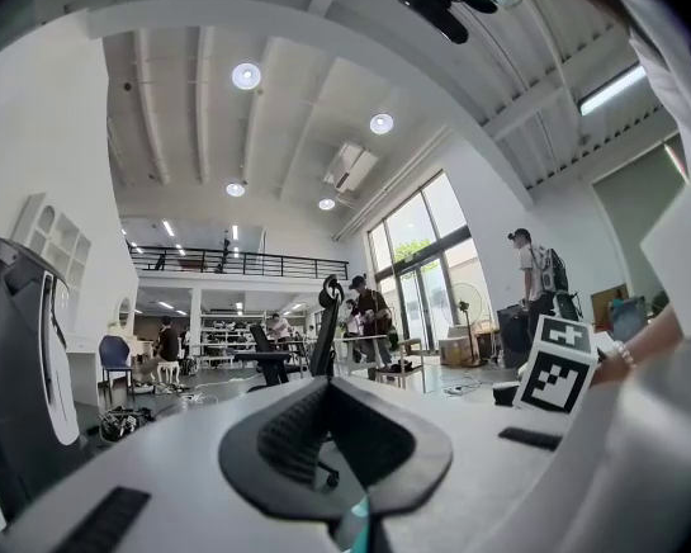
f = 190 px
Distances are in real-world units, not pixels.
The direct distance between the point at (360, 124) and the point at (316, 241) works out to 4.4 meters.
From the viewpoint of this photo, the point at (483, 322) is 3.4 meters away.
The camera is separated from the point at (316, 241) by 7.5 meters.
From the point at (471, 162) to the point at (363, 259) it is 4.6 meters.
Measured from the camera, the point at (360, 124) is 4.6 meters away.
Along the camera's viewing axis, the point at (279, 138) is 4.7 meters out.
